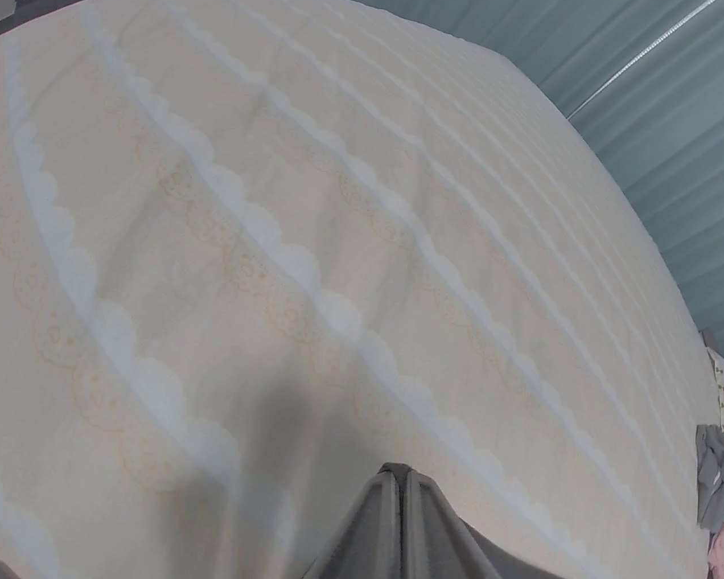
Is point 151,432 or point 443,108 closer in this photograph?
point 151,432

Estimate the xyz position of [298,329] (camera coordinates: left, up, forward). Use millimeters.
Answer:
(27, -17, 125)

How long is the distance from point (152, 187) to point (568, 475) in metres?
0.299

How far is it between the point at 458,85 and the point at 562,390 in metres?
0.427

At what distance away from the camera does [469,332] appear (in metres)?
0.165

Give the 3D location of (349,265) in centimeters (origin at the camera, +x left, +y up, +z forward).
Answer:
(0.7, 1.2, 15.0)

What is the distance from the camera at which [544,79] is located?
1028mm

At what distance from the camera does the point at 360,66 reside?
0.877ft

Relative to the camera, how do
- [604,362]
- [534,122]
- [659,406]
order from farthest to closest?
[534,122], [659,406], [604,362]

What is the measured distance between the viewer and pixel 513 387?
0.527ft

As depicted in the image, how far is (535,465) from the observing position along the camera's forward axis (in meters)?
0.141

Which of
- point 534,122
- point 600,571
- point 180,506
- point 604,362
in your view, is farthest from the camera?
point 534,122

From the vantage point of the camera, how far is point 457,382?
0.479 ft

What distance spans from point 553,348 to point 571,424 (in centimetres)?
6.1

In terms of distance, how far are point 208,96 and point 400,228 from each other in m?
0.151

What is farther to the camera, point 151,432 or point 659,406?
point 659,406

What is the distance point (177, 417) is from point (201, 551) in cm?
4.8

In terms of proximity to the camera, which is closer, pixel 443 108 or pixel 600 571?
pixel 600 571

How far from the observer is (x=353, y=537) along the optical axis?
0.181 ft

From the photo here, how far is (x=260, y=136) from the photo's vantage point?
16.6 cm

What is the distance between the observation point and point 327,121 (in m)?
0.198

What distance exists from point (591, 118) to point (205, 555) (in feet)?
5.352

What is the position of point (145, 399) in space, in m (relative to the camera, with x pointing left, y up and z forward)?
(0.078, -0.036, 0.089)
